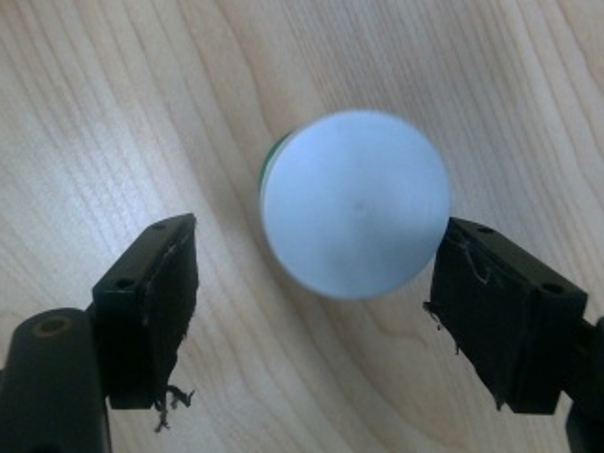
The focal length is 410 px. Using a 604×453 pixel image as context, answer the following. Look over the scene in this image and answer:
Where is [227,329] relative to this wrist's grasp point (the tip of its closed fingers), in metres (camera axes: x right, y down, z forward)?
(-0.029, 0.031, 0.036)

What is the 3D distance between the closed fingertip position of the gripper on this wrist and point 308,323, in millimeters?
49

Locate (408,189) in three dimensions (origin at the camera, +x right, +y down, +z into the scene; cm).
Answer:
(2.2, -0.8, 8.8)

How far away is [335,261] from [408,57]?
8.4cm

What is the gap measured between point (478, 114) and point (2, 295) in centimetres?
17.6

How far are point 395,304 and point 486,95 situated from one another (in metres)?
0.08

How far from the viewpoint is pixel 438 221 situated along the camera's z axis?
0.09 meters

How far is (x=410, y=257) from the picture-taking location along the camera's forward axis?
9.1 cm

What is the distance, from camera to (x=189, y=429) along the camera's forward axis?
0.15 m

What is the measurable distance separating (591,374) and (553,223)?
4.01 inches

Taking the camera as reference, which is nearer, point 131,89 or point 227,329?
point 131,89

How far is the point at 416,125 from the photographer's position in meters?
0.14

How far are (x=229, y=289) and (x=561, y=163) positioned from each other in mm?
126

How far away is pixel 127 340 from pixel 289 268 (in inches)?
1.43

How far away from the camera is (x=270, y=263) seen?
14.6 centimetres

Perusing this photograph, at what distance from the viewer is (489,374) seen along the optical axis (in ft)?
0.27

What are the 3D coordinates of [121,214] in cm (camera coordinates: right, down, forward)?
(-6.1, -0.4, 13.6)

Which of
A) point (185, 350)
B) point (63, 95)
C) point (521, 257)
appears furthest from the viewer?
point (185, 350)

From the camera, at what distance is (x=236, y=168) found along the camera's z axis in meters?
0.14

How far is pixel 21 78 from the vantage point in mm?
123

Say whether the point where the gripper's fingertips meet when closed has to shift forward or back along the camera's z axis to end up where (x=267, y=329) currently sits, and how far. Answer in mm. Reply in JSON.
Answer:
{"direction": "forward", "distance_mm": 38}

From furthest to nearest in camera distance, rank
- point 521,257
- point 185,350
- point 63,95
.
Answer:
point 185,350 > point 63,95 > point 521,257

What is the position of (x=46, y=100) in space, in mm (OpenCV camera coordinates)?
(-82, -40, 126)

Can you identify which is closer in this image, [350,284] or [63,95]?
[350,284]

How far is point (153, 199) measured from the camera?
0.446ft

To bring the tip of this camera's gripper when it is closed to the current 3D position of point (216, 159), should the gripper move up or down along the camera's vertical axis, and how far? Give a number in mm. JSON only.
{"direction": "up", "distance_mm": 29}
